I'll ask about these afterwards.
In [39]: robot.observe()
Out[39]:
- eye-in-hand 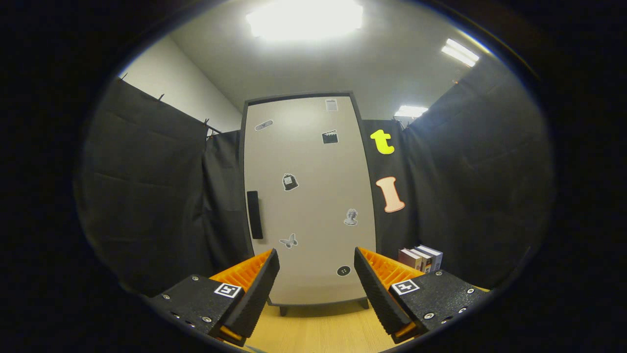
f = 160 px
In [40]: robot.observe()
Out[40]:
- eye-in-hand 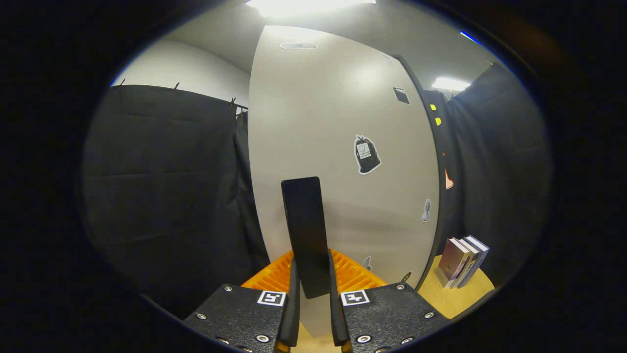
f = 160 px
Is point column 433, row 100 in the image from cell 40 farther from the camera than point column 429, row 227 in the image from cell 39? yes
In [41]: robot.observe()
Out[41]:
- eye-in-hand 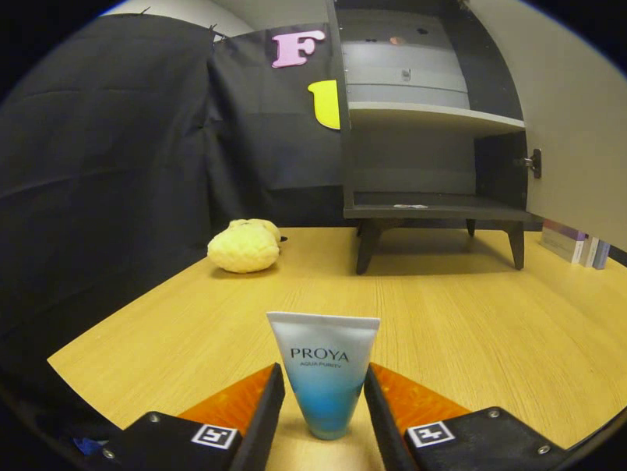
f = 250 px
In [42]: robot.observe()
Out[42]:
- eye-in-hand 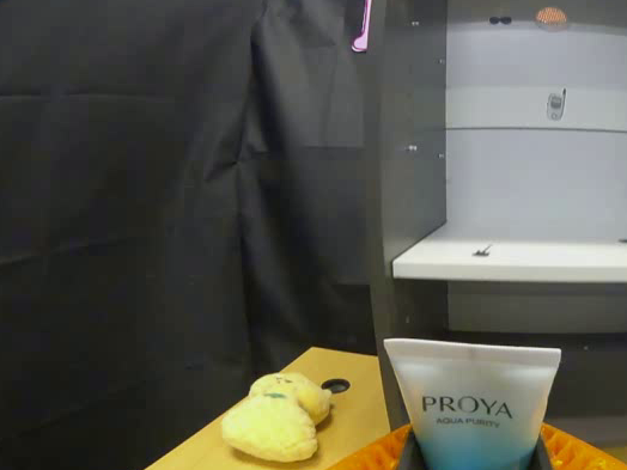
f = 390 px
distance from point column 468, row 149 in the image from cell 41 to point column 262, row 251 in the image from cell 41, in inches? 11.7 in
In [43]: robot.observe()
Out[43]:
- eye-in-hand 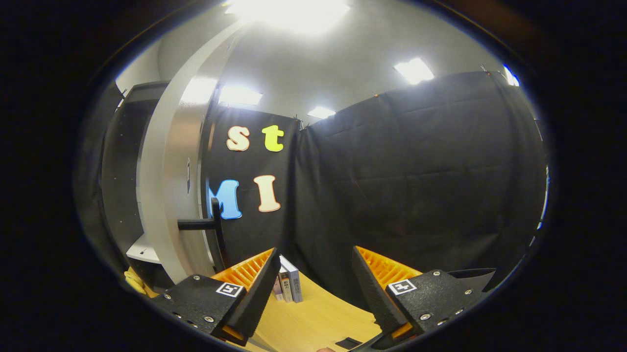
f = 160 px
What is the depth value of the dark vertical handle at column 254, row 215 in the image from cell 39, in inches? 16.4 in
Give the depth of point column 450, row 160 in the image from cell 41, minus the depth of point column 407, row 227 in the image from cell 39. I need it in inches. -38.1 in
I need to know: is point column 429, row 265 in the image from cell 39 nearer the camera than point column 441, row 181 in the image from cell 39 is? yes
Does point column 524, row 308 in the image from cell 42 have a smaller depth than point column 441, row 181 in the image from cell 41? yes
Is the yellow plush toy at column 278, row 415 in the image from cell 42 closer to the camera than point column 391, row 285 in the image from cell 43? no
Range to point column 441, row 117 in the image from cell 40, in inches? 48.9 in
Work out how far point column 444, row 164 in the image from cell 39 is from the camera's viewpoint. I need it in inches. 41.8 in
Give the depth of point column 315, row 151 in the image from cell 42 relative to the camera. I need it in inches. 21.6 in
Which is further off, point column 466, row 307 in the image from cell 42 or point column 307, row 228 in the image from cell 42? point column 307, row 228 in the image from cell 42
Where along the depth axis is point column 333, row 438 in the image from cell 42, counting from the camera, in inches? 10.6 in
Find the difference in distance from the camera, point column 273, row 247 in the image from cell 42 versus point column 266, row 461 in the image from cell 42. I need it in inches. 13.2 in
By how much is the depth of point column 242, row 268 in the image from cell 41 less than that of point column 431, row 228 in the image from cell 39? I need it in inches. 33.8 in
